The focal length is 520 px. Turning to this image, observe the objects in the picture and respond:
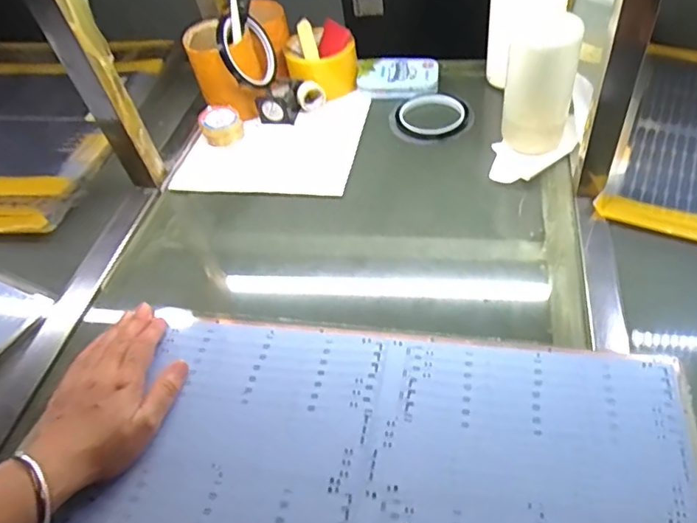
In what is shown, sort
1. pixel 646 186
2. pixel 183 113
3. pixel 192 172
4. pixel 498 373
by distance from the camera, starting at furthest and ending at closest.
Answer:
pixel 183 113
pixel 192 172
pixel 646 186
pixel 498 373

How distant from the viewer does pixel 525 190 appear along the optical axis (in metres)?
0.564

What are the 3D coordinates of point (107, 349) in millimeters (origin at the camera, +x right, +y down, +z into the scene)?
(-204, 76, 472)

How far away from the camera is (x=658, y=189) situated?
53.9cm

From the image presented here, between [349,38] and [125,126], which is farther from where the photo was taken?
[349,38]

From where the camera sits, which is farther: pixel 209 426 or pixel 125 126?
pixel 125 126

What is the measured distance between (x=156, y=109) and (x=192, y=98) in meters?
0.054

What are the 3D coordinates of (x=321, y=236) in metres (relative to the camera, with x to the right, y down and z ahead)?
(-0.026, -0.026, 0.549)

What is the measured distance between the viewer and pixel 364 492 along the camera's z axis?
37.3 cm

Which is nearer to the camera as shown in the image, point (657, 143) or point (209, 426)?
point (209, 426)

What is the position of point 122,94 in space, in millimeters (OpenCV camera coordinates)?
(-230, -172, 573)

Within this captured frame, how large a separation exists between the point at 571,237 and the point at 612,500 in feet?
0.849

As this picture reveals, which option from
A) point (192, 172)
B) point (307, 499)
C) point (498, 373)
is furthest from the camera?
point (192, 172)

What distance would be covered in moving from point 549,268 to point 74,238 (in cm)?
55.7

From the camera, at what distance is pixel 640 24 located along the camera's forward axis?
408mm

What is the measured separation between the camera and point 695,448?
0.354m

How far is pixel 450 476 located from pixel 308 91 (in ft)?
1.679

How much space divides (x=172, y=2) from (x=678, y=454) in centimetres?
87.5

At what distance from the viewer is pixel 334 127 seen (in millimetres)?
721

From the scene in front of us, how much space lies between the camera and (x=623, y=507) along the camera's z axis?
33.6cm

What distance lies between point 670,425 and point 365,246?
31.4 centimetres

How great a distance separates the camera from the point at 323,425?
0.413 m

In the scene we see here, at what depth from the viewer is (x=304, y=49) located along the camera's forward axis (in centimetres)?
73.3
